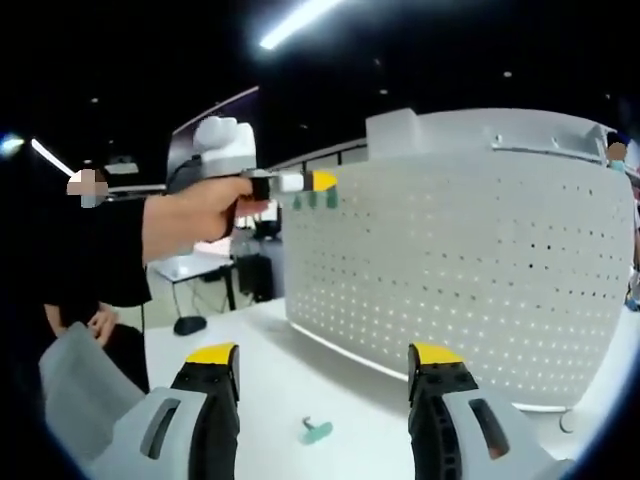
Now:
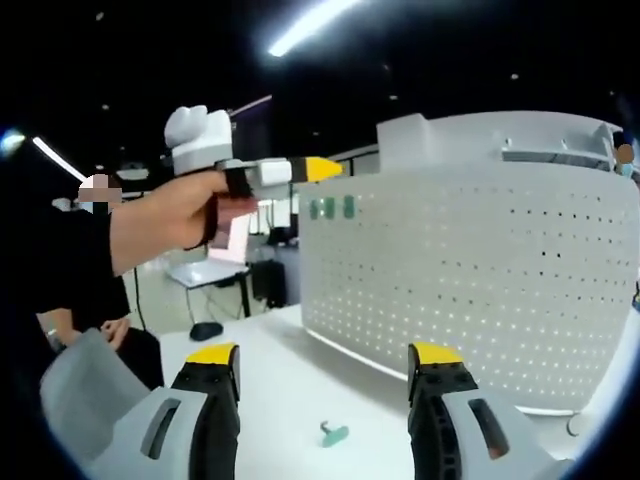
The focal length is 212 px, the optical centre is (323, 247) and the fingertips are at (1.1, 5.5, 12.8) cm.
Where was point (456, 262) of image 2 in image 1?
[442, 253]
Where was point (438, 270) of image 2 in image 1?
[423, 261]
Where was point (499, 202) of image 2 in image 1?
[489, 192]
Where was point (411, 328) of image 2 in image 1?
[396, 321]
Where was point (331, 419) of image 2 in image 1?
[314, 414]
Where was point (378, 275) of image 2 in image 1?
[361, 266]
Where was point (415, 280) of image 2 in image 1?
[399, 272]
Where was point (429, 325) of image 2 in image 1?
[414, 318]
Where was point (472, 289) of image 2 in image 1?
[458, 281]
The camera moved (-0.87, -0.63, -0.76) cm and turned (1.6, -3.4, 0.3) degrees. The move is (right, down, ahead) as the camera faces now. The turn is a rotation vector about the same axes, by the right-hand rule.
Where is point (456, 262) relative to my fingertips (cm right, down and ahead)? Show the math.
Same point in image 1: (442, 253)
Lens distortion: too large to triangulate
Depth by eye ≈ 25.3 cm
Right of the camera ≈ 18.6 cm
Down from the camera ≈ 2.1 cm
From the fingertips = (right, down, depth) - fingertips = (18.6, 2.1, 25.3) - (1.1, 5.5, 12.8) = (17.5, -3.4, 12.5) cm
Between the fingers? no
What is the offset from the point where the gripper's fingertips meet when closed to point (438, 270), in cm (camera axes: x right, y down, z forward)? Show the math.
Same point in image 1: (423, 261)
Lens distortion: too large to triangulate
Depth by eye ≈ 27.5 cm
Right of the camera ≈ 16.8 cm
Down from the camera ≈ 3.4 cm
From the fingertips = (right, down, depth) - fingertips = (16.8, 3.4, 27.5) - (1.1, 5.5, 12.8) = (15.7, -2.1, 14.7) cm
Between the fingers? no
